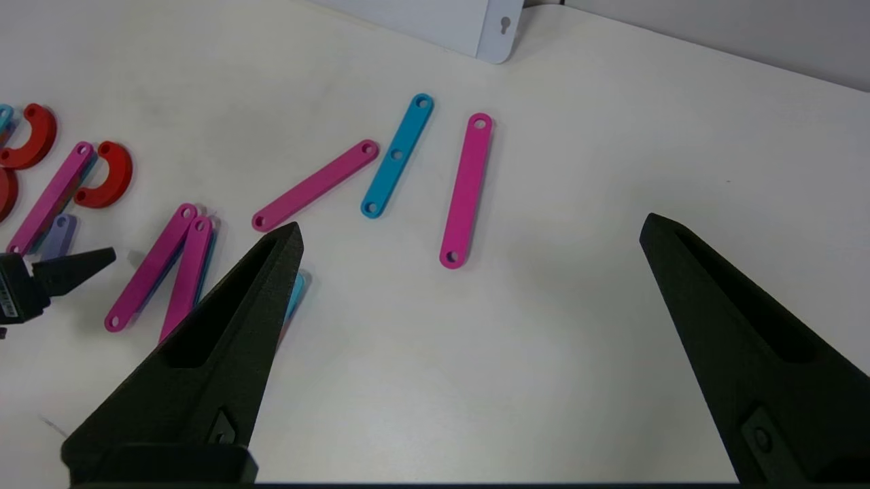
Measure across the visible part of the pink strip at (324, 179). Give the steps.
True size ≈ 13.2 cm
Opposite edges: (253, 228), (377, 143)
Apparent size = √((377 − 253)² + (228 − 143)²) = 150 px
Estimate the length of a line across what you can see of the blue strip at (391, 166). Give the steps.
True size ≈ 11.9 cm
Opposite edges: (367, 216), (427, 94)
Apparent size = √((427 − 367)² + (216 − 94)²) = 136 px
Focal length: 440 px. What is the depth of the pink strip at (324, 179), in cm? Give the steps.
Distance from the camera = focal length × true size / apparent size = 440 × 13.2 / 150 = 38.7 cm
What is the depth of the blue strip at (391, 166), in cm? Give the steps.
Distance from the camera = focal length × true size / apparent size = 440 × 11.9 / 136 = 38.5 cm
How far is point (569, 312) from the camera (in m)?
0.34
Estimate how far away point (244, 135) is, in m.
0.41
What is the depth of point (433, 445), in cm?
33.0
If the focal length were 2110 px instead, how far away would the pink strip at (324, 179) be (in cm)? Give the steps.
Distance from the camera = focal length × true size / apparent size = 2110 × 13.2 / 150 = 185.7 cm
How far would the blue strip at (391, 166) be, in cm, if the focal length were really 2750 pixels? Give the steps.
Distance from the camera = focal length × true size / apparent size = 2750 × 11.9 / 136 = 240.6 cm
